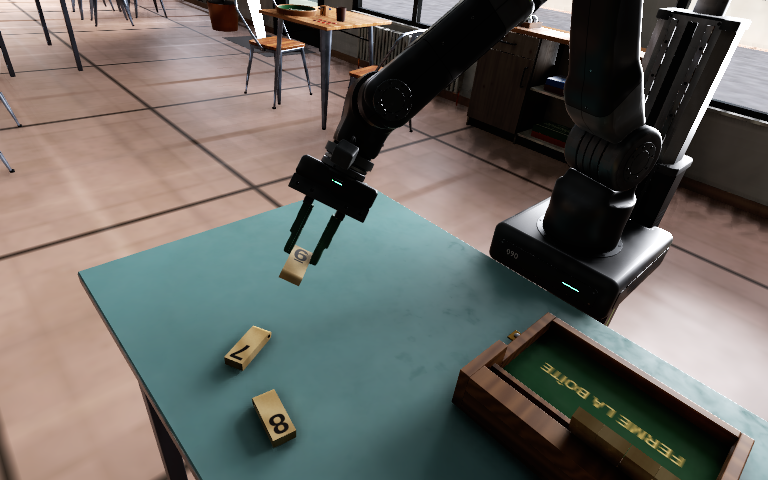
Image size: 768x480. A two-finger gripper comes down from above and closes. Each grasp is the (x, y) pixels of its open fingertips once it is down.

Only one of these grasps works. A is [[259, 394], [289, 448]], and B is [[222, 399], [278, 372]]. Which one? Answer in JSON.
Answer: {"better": "A", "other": "misses"}

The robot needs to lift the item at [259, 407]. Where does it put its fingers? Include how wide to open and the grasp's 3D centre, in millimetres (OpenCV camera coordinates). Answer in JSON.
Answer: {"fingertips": [[252, 427], [292, 409]], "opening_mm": 51, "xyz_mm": [-136, 220, 567]}

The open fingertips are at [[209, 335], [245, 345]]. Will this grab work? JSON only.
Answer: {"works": false, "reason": "finger_hits_object"}

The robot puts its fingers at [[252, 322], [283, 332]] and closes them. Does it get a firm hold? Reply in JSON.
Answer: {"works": false, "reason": "misses"}

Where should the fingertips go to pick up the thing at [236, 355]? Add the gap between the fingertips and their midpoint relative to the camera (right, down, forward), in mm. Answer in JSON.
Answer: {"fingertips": [[233, 343], [264, 355]], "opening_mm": 51, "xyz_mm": [-192, 155, 655]}

